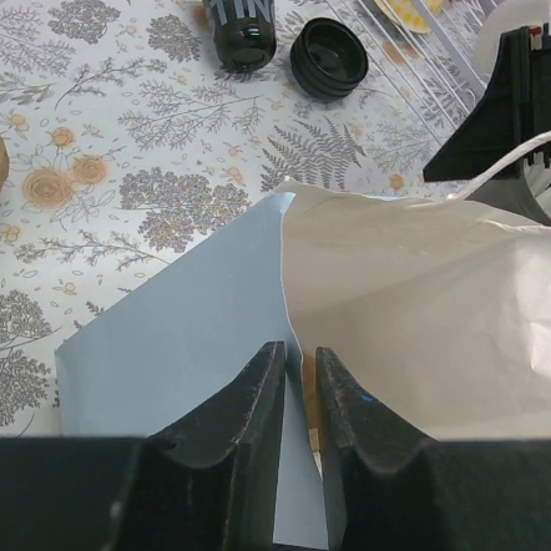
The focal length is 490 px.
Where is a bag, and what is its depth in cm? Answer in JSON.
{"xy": [469, 345], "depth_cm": 24.4}
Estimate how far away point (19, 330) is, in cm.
38.9
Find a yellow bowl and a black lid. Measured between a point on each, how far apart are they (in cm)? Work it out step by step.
Yellow bowl: pixel (405, 18), depth ≈ 65.3 cm
Black lid: pixel (328, 55), depth ≈ 58.1 cm
Offset across the image ≈ 13.9 cm
Depth offset = 65.3 - 58.1 = 7.2 cm
Total distance = √(offset across the image² + depth offset²) = √(13.9² + 7.2²) = 15.7 cm
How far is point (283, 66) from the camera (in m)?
0.588
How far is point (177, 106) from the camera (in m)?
0.510
